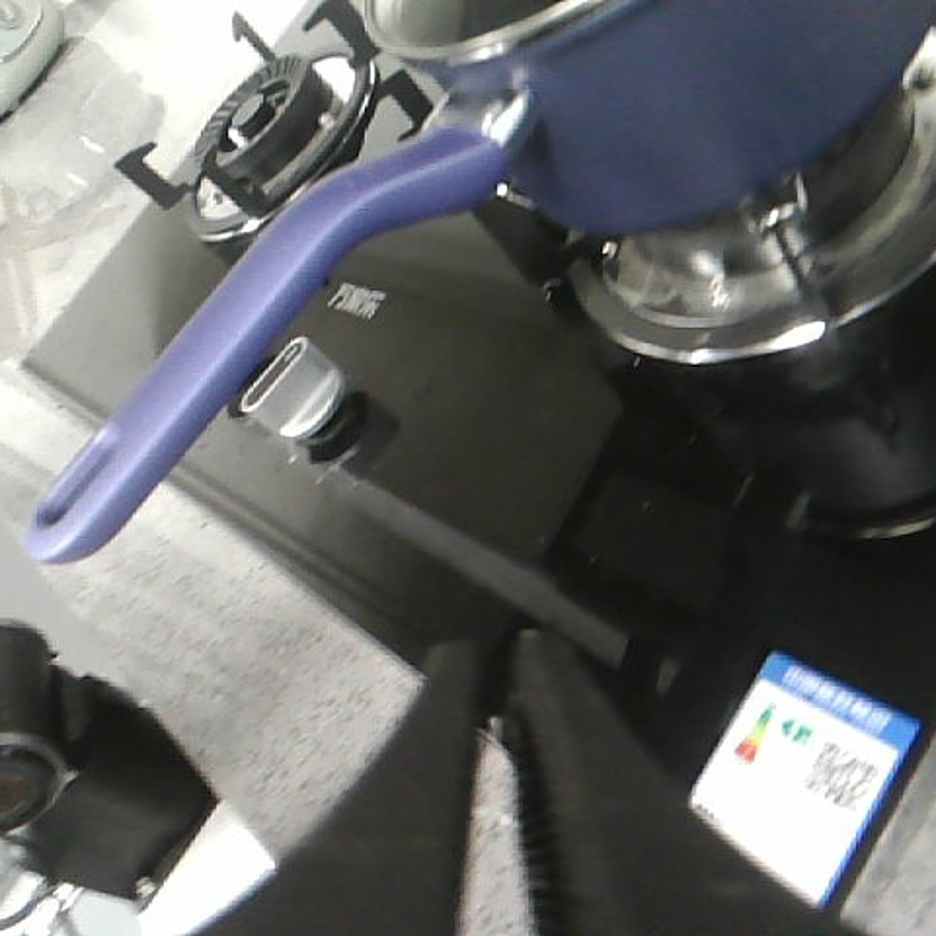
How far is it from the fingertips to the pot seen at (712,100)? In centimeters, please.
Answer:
20.5 centimeters.
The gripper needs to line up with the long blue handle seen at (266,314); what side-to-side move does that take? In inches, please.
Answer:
2.5 inches to the left.
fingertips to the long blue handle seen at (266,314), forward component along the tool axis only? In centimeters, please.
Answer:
15.9 centimeters.
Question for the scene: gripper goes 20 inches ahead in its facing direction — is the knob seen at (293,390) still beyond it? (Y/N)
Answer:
N.
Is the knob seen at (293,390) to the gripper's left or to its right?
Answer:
Left.
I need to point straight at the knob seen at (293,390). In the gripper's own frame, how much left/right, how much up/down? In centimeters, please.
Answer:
9.6 centimeters to the left; 6.3 centimeters down.
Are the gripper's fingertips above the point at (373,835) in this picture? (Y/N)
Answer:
Y.
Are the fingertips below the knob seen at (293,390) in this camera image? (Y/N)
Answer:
Y.
